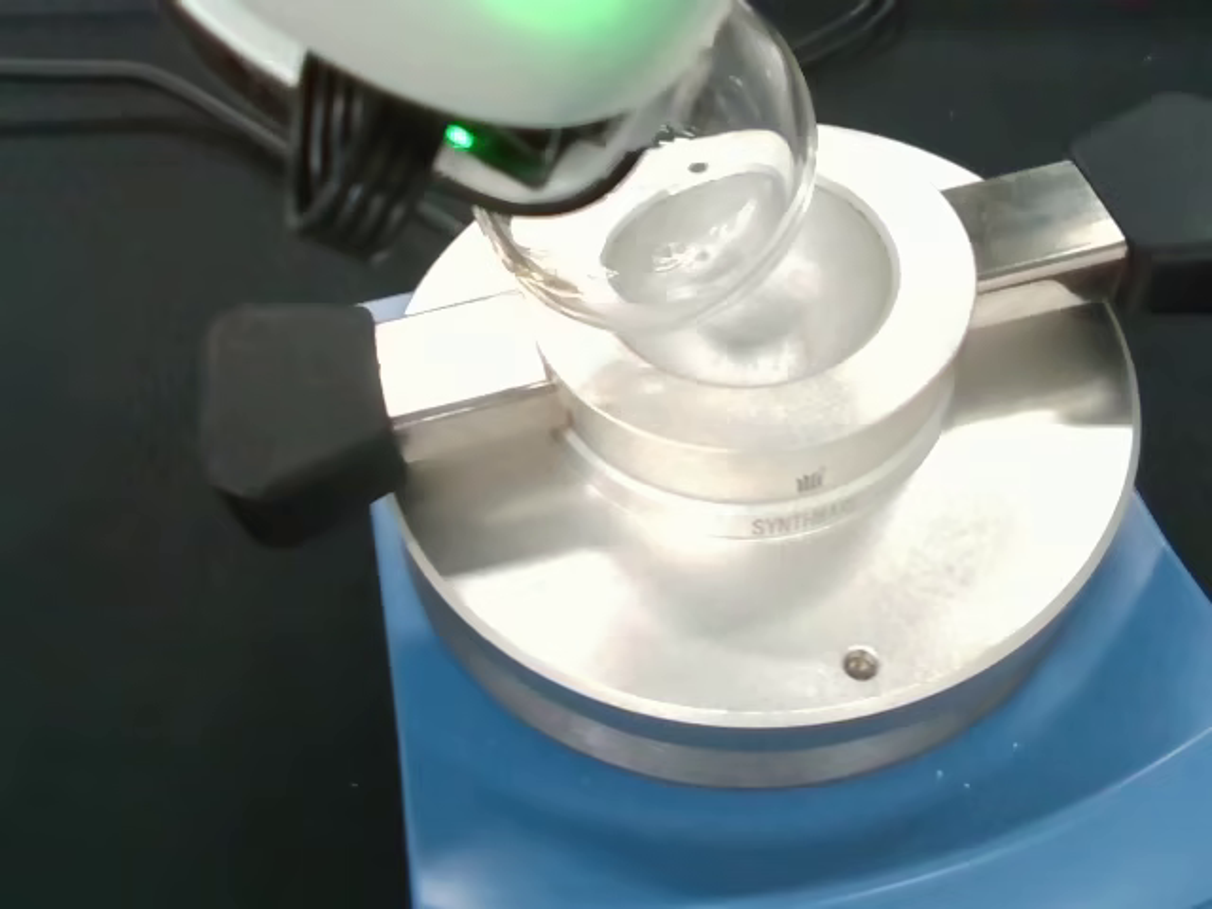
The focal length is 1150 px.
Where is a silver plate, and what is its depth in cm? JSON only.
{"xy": [688, 658], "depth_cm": 19.0}
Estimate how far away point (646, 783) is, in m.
0.21
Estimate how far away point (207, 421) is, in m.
0.19
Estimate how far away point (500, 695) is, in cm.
21.3
